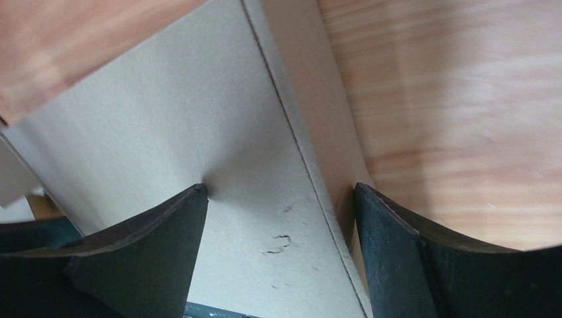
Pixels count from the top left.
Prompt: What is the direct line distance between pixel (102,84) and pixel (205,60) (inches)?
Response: Somewhere around 2.9 in.

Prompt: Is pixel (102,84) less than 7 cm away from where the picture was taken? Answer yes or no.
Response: No.

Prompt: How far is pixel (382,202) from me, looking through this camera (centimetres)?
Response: Looks like 11.2 cm.

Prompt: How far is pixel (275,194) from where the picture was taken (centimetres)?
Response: Looks like 13.0 cm.

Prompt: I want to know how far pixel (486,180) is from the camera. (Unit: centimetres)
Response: Looks like 15.9 cm.

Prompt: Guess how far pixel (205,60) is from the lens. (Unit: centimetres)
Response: Depth: 11.2 cm.

